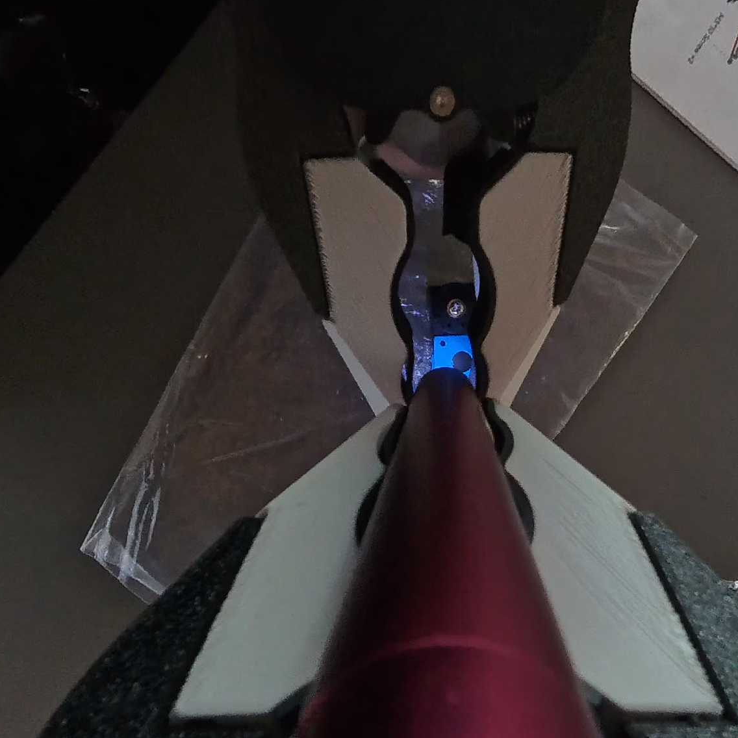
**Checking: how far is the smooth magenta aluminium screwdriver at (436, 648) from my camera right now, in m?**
0.048 meters

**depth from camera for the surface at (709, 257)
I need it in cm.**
24.6 centimeters

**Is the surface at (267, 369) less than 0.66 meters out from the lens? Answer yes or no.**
yes

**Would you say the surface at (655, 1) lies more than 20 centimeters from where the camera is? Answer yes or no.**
yes

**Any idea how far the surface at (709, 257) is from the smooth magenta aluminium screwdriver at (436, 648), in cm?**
26.7 centimeters

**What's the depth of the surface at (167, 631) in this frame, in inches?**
2.9 inches

